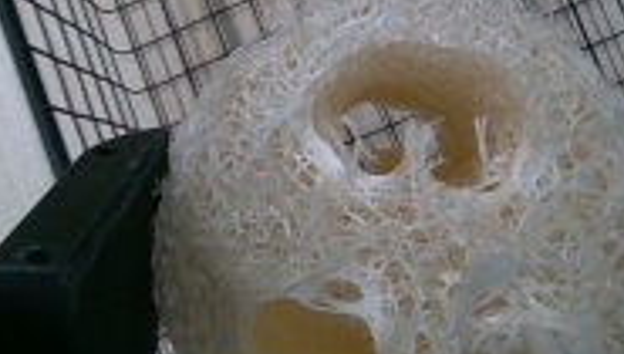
What's the z-distance of the pale loofah sponge at 426,311 from the camera?

Depth: 7 cm.

Estimate the camera's range to pixel 35,332.

The depth is 7 cm.

Is the camera more than 10 cm away from pixel 254,261? Write 1 for yes and 0 for no.

0

Tell me the distance from the camera to pixel 342,311.

It's roughly 8 cm from the lens.

Using depth, how far is the pale loofah sponge at 426,311 from pixel 514,291?

Approximately 1 cm.

Based on this photo, what's the distance between pixel 342,311 and pixel 166,150?

Estimated: 3 cm.

